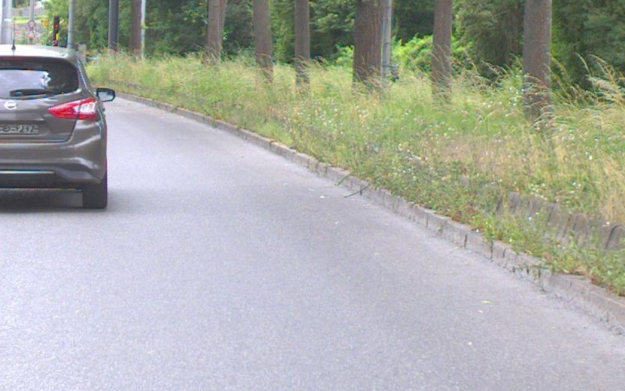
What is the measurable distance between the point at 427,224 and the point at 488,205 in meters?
1.45

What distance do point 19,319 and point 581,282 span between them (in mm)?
3717

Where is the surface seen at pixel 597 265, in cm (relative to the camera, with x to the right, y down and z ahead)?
(179, 43, 1628)

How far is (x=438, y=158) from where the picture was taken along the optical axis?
26.5 metres

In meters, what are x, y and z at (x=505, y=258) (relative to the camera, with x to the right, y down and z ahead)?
(1.42, 0.45, 19.06)

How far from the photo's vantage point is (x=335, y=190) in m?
27.2

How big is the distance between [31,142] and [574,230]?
587 cm

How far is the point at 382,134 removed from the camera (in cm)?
3154

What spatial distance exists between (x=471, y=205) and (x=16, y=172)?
4.03 meters

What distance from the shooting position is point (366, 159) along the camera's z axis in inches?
1183

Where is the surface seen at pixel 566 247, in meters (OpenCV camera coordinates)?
(1.66, 0.33, 16.94)

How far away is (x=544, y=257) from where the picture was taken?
17.6 meters

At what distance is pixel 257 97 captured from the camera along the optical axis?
162 feet

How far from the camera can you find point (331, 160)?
32.8 m

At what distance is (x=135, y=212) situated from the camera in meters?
23.7

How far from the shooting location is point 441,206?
22.9 m
